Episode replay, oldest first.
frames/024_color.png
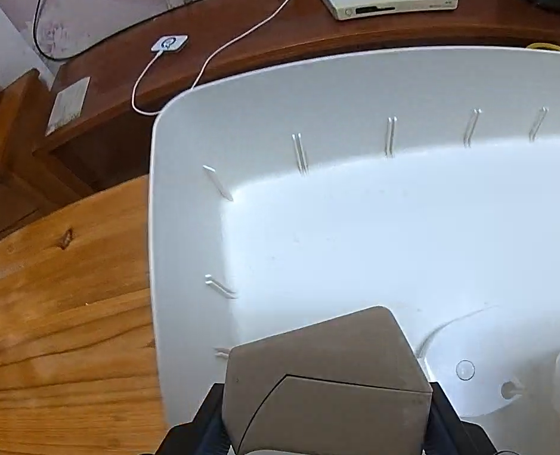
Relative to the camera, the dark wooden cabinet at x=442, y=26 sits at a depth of sixty-nine centimetres.
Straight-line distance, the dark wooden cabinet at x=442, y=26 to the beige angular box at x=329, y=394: eighty-six centimetres.
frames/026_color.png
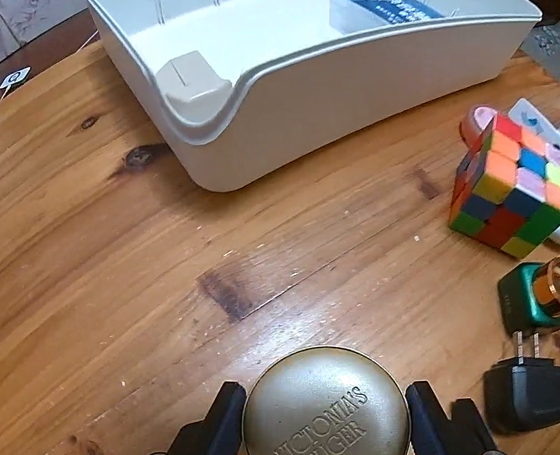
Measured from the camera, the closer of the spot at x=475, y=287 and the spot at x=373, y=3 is the spot at x=475, y=287.
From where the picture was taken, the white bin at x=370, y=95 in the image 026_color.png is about nineteen centimetres away.
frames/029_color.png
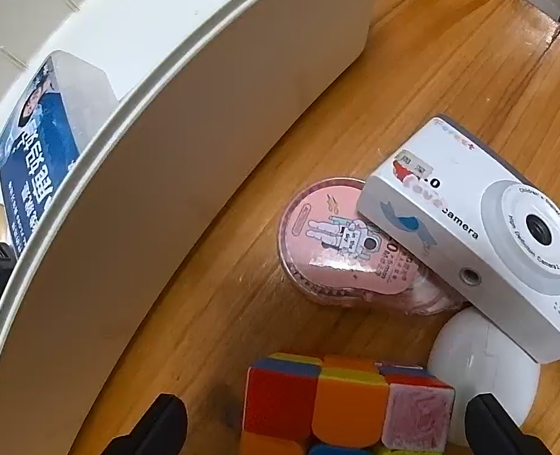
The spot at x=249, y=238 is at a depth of fourteen centimetres.
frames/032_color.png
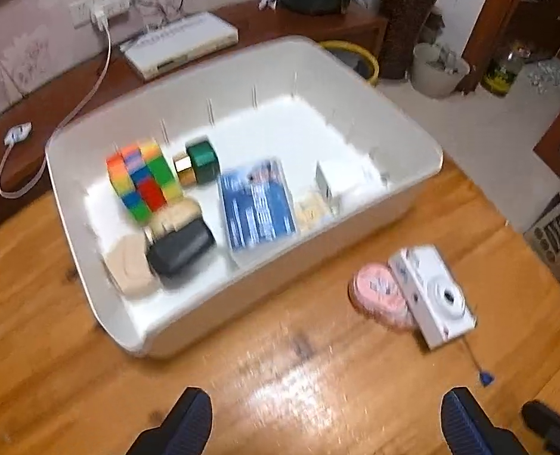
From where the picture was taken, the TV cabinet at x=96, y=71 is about ninety-six centimetres away.
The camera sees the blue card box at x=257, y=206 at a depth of twenty-nine centimetres.
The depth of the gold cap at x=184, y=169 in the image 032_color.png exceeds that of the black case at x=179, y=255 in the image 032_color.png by six centimetres.
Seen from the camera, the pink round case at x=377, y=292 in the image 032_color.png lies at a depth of twenty-nine centimetres.
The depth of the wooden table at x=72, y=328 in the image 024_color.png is twenty-two centimetres.
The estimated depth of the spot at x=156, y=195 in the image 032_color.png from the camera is thirty-two centimetres.
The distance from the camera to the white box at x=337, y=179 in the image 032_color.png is thirty-four centimetres.
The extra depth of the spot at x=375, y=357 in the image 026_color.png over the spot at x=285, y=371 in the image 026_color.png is five centimetres.
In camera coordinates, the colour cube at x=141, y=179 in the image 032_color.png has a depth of thirty centimetres.
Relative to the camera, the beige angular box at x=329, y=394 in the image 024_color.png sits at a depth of eight centimetres.
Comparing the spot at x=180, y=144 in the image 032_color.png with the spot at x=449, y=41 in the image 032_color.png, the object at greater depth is the spot at x=449, y=41 in the image 032_color.png.
